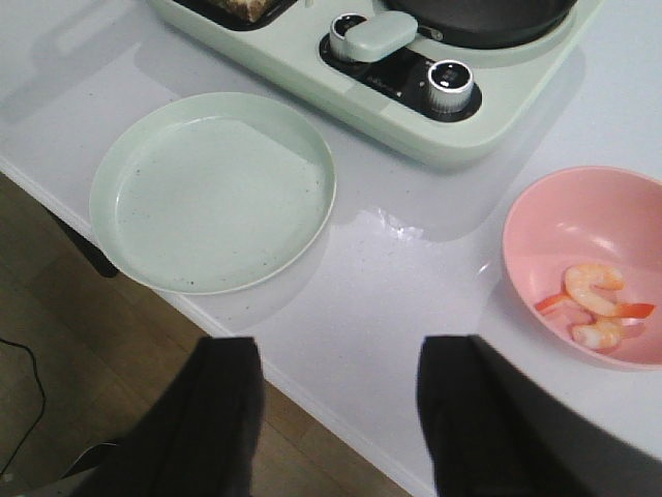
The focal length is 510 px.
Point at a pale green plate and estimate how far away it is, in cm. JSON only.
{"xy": [212, 194], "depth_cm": 40.2}
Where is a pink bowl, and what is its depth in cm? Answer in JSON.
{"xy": [592, 212], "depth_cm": 35.4}
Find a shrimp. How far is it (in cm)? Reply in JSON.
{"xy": [603, 333], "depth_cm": 32.3}
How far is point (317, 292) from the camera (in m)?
0.363
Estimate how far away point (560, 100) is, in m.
0.448
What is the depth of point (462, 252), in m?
0.378
